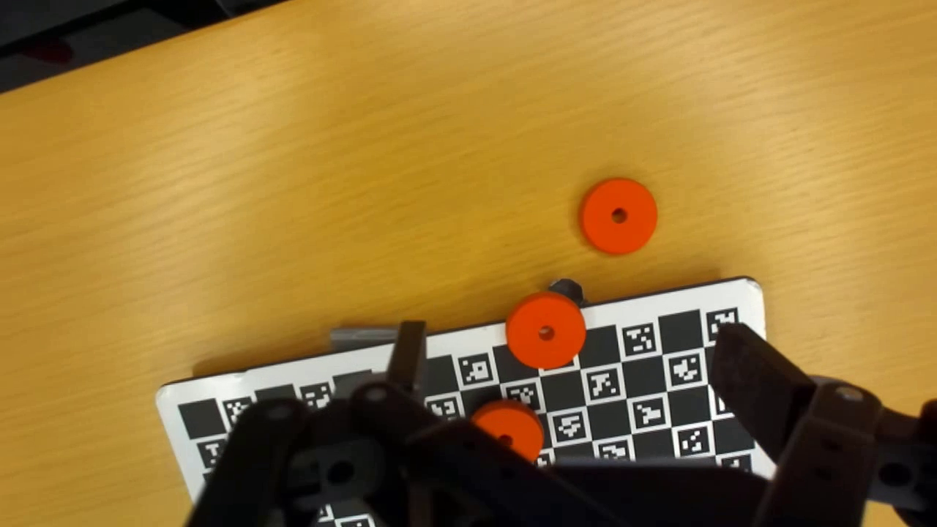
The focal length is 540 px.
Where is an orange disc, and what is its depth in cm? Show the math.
Position in the image: (618, 217)
Edge pixels: (580, 216), (656, 216)
Apparent size = 656 - 580 = 76 px
Real size ~ 3.7 cm
Distance from the camera = focal length * real size / apparent size = 540 * 3.7 / 76 = 26.3 cm
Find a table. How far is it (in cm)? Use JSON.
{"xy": [329, 184], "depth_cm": 26.9}
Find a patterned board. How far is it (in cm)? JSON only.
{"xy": [633, 373], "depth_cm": 26.3}
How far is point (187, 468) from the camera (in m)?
0.277
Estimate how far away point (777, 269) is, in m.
0.272
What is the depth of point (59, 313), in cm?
28.3
